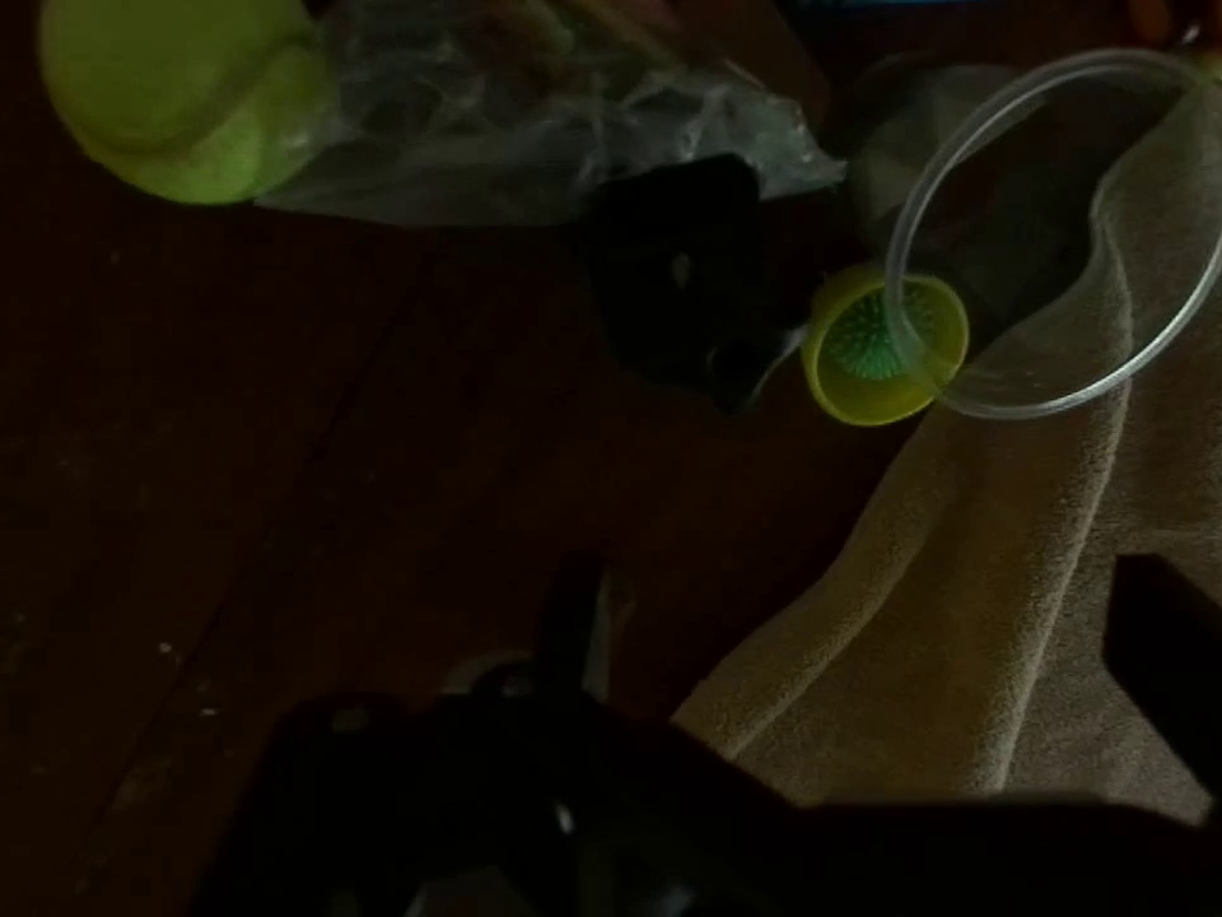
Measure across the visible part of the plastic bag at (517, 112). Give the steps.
True span ≈ 12.0 cm
Opposite edges: (329, 112), (800, 112)
Apparent span = 800 - 329 = 471 px
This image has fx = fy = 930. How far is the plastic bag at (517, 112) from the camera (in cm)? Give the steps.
Depth = focal length × true span / apparent span = 930 × 12.0 / 471 = 23.7 cm
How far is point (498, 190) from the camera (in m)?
0.239
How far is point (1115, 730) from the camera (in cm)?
54.0
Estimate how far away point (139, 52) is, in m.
0.207
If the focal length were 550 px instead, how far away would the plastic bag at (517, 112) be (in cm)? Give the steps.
Depth = focal length × true span / apparent span = 550 × 12.0 / 471 = 14.0 cm
